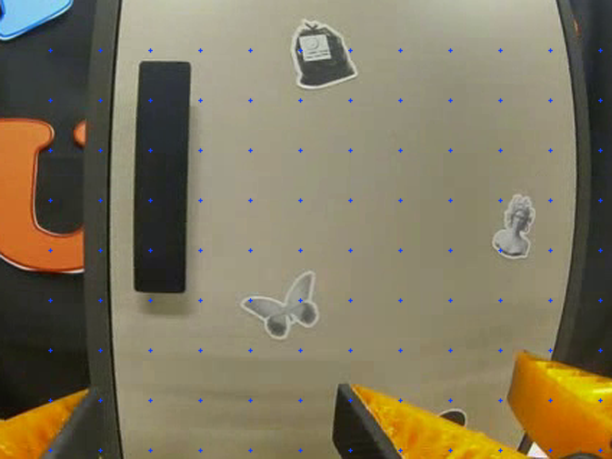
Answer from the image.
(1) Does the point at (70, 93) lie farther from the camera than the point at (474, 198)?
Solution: yes
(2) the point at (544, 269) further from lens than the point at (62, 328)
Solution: no
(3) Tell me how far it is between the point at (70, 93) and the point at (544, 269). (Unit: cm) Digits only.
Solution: 75.7
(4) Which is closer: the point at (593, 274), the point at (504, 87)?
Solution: point at (504, 87)
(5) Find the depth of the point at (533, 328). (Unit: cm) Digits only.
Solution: 34.5
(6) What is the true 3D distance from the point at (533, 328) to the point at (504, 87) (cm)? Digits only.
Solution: 21.8
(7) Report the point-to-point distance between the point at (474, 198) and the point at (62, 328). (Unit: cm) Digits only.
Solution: 67.6
